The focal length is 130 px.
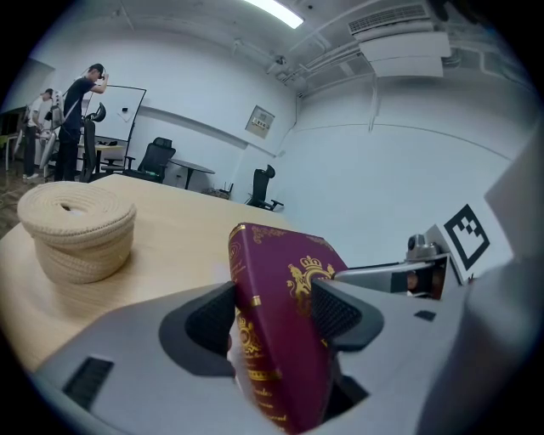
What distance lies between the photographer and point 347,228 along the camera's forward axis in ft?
4.205

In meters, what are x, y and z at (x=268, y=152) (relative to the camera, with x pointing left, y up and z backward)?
(0.071, 1.398, -2.504)

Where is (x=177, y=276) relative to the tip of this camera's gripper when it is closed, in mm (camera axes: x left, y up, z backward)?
(160, -40, -59)

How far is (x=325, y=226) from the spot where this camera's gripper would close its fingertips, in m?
1.544

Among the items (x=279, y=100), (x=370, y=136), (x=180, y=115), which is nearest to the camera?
(x=370, y=136)

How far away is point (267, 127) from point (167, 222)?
106.34 inches

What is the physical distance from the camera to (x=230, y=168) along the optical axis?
241.0 cm

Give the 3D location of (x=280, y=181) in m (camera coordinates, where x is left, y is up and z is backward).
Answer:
(-0.180, 0.728, -2.408)

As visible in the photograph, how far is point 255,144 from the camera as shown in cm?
231.8

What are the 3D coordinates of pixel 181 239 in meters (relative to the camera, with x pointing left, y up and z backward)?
(0.203, -0.045, -0.252)

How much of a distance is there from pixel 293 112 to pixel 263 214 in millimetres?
2823

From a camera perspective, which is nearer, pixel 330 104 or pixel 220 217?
pixel 220 217

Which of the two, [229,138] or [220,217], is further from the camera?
[229,138]

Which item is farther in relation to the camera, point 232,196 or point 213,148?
point 232,196

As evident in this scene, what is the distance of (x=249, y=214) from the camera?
1.996 ft

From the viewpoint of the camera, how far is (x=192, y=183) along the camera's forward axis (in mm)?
2185

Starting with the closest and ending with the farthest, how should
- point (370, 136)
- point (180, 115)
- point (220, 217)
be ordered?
1. point (220, 217)
2. point (370, 136)
3. point (180, 115)

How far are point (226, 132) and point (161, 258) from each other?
8.277 ft

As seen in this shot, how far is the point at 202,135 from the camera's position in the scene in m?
1.901

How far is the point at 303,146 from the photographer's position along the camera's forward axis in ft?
6.722

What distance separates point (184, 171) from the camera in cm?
203.3

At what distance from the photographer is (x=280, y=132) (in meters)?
2.401

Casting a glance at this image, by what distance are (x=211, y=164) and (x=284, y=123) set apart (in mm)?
1727

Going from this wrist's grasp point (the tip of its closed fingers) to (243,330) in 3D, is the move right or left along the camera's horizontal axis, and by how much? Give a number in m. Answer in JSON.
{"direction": "left", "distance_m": 0.028}

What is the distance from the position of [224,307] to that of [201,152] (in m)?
2.653

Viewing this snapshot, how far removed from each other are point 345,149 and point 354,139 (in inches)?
6.85

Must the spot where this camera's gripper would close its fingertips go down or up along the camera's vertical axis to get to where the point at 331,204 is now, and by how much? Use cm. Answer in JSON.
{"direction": "up", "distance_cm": 23.5}
